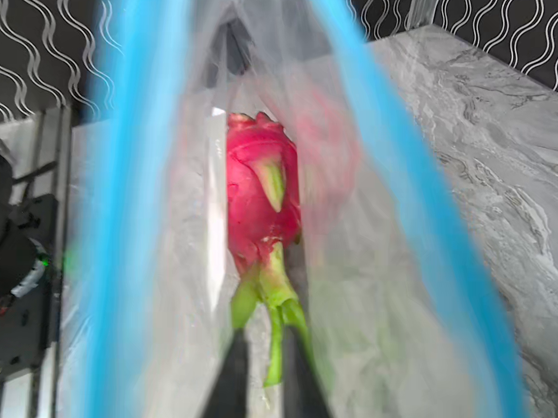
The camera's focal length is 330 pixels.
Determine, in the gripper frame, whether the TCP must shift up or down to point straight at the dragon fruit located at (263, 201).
Down
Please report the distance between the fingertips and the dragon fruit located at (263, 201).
Roughly 16 cm
